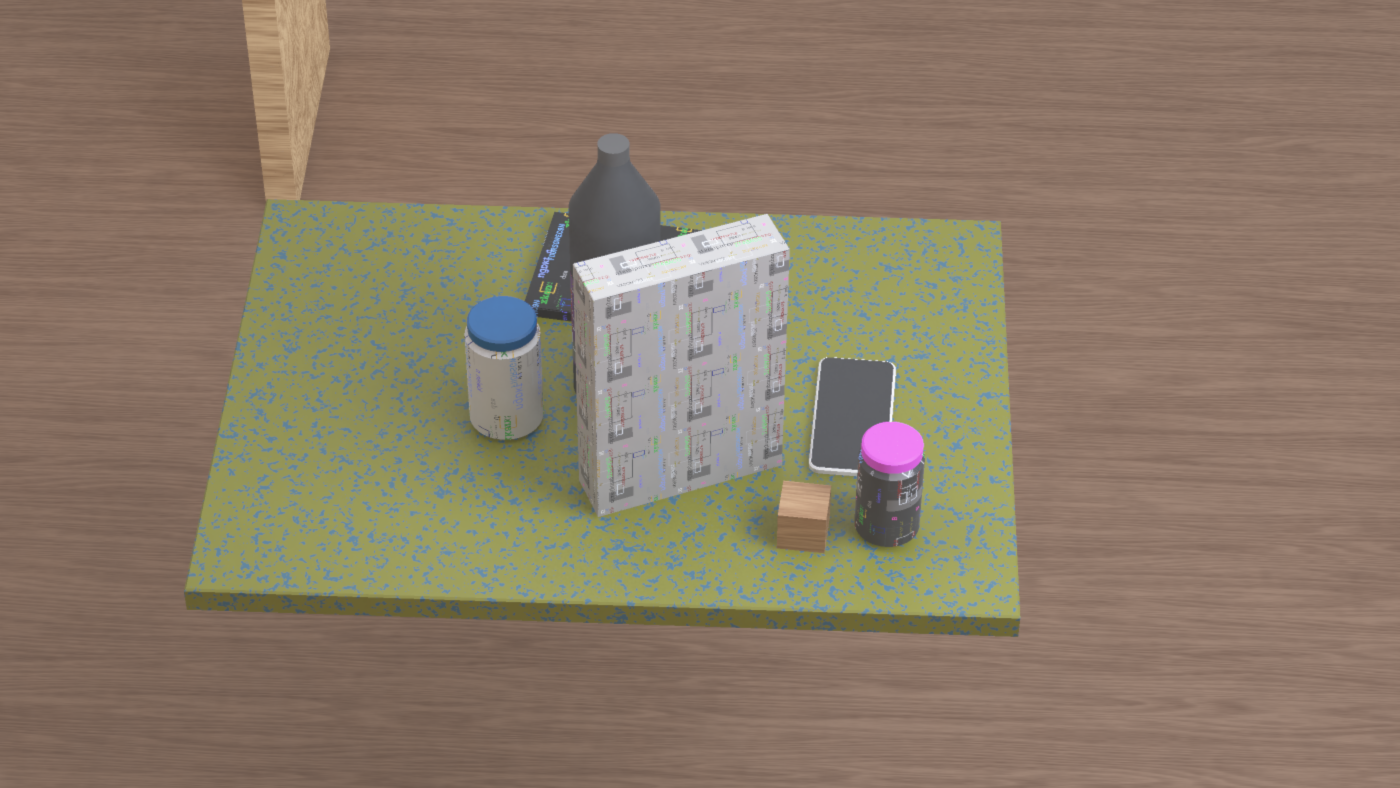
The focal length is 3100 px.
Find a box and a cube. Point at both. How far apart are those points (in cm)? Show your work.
Box: pixel (680, 363), depth ≈ 287.9 cm
Cube: pixel (803, 516), depth ≈ 291.8 cm
Difference in the image plane ≈ 18.4 cm
Depth difference = 291.8 - 287.9 = 3.9 cm
Total distance = √(difference in the image plane² + depth difference²) = √(18.4² + 3.9²) = 18.8 cm
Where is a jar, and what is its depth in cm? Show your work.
Position in the image: (889, 484)
Edges: (885, 546), (893, 422)
Apparent span = √((893 - 885)² + (546 - 422)²) = 124 px
Real span ≈ 12.3 cm
Distance from the camera = focal length × real span / apparent span = 3100 × 12.3 / 124 = 307.5 cm
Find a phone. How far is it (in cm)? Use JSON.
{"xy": [848, 411], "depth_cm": 307.4}
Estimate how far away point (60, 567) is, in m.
3.914
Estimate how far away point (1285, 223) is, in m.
4.407
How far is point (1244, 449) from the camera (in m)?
4.080
